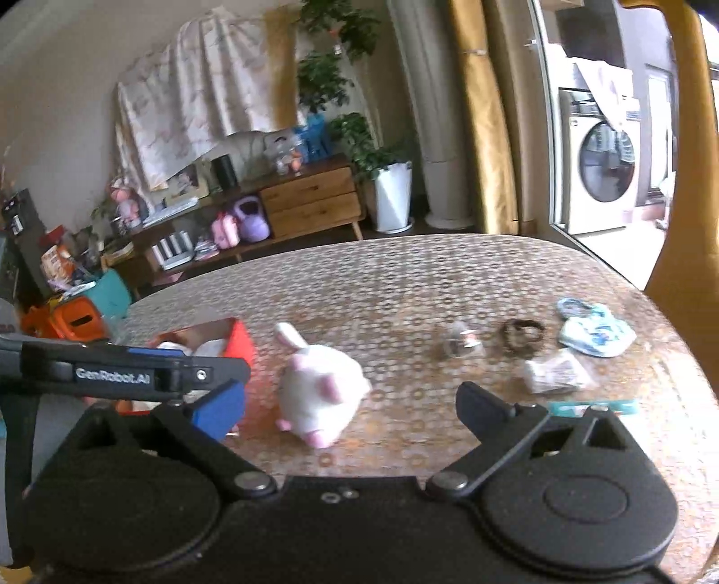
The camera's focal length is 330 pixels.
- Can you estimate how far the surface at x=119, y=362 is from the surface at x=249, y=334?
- about 465 millimetres
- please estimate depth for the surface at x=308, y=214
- about 1774 millimetres
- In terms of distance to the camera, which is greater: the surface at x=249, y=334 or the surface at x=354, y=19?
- the surface at x=354, y=19
